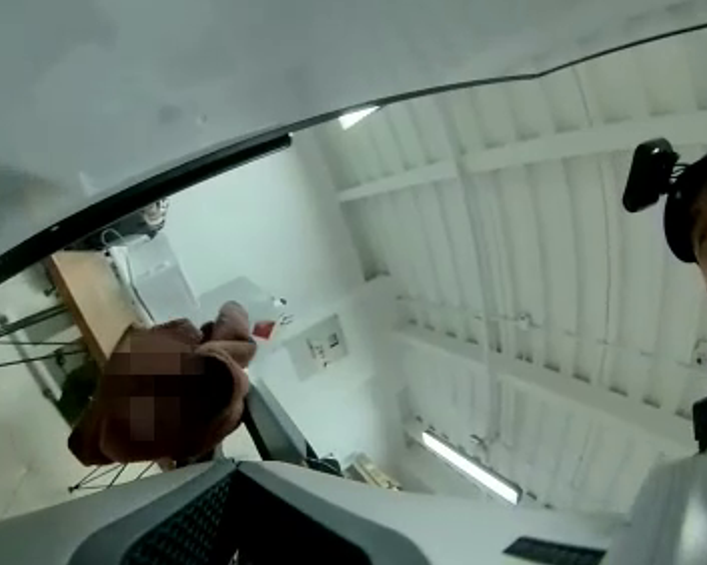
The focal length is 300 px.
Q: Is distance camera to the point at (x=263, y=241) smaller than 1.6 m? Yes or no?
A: No.
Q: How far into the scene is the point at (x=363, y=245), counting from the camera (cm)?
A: 321.9
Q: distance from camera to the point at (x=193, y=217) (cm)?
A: 220.4
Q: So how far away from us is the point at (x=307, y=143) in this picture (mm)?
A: 2749
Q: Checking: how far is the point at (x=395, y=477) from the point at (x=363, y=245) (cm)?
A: 323.6
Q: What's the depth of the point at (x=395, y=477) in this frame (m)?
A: 3.954
